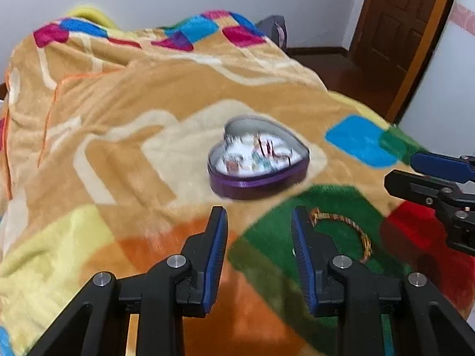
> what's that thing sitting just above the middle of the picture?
it's a purple heart-shaped container with some small things inside.
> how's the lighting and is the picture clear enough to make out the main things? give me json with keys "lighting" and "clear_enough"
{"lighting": "bright and fairly even", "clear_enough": true}
> Estimate depth: the purple heart-shaped tin at (255, 187).
23.3 centimeters
> Not the length, the width: how wide is the purple heart-shaped tin at (255, 187)?
9.9 centimeters
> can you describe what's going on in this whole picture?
a gripper with black fingers is held over a surface covered by a colorful patterned cloth, mostly orange and tan with patches of green, red and blue. a heart-shaped container with small items in it sits near the middle, and a curved brownish object lies closer to the gripper. there's a white wall and some dark brown wood in the background.
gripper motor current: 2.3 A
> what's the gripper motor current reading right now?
2.3 A
